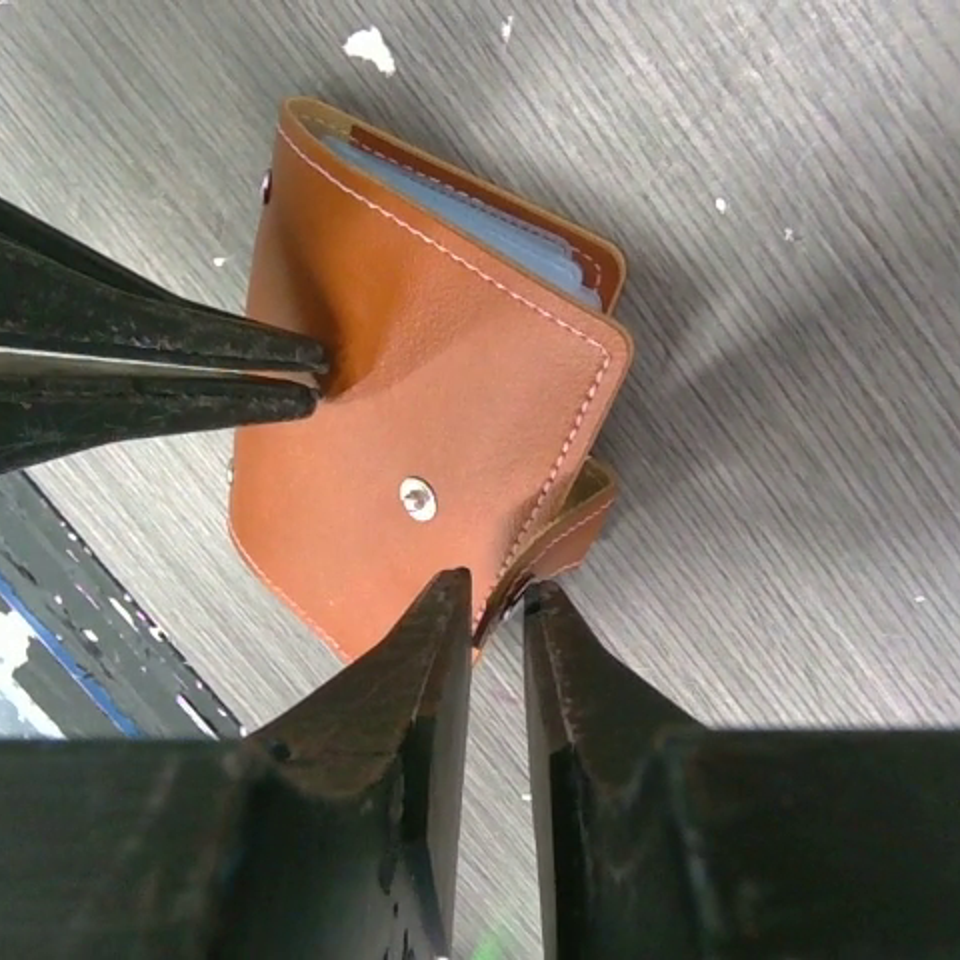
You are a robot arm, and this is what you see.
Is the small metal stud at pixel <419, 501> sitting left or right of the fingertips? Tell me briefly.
I'm going with left.
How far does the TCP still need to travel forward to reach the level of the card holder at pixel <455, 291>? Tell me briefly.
Roughly 3.4cm.
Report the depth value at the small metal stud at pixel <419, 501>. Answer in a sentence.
The camera is 16.3cm from the small metal stud at pixel <419, 501>.
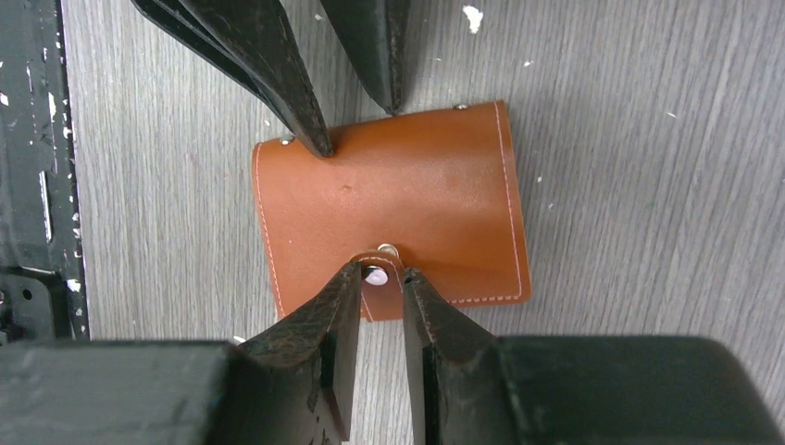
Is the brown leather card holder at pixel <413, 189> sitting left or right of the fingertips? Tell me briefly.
I'm going with right.
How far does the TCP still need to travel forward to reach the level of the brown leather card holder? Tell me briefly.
Roughly 2.6cm.
